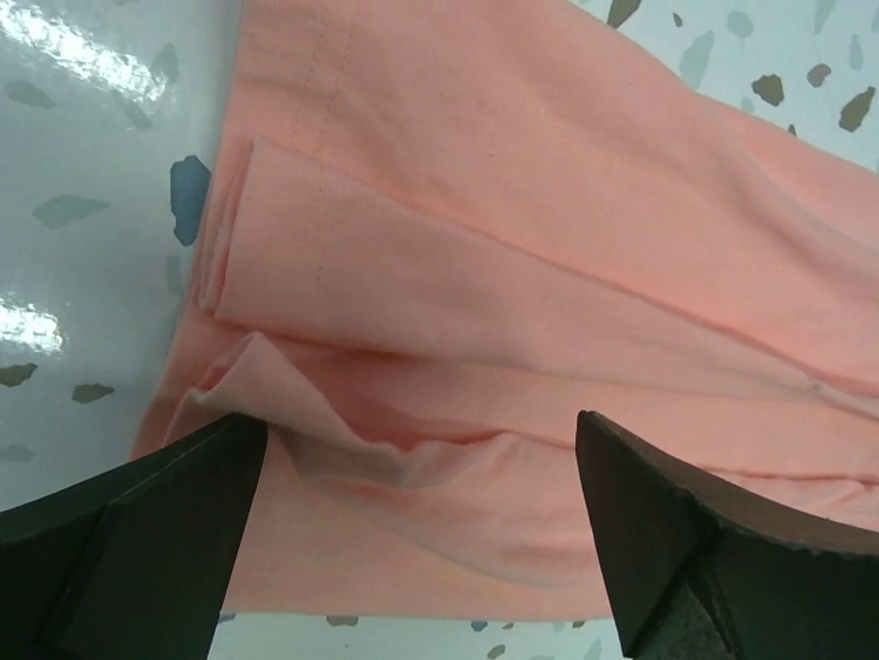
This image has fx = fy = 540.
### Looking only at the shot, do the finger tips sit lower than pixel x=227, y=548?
no

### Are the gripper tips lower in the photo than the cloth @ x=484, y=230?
yes

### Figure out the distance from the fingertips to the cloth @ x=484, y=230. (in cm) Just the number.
6.3

